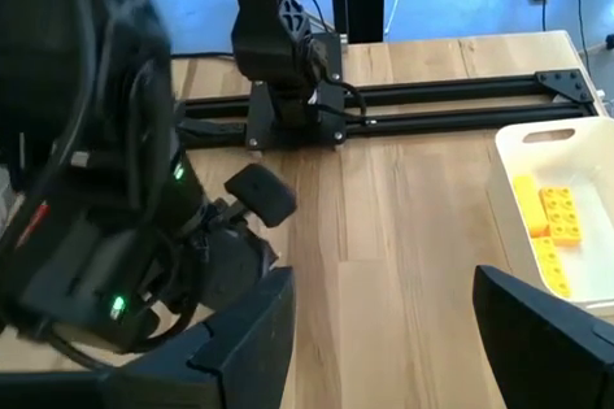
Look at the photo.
Q: does the gripper need to shift left to line up with the yellow-orange block seen at 539,225
A: No
Q: From this vantage point, how far off is the yellow-orange block seen at 539,225? Report lengths in inches. Reply in plain English.
A: Approximately 17.2 inches.
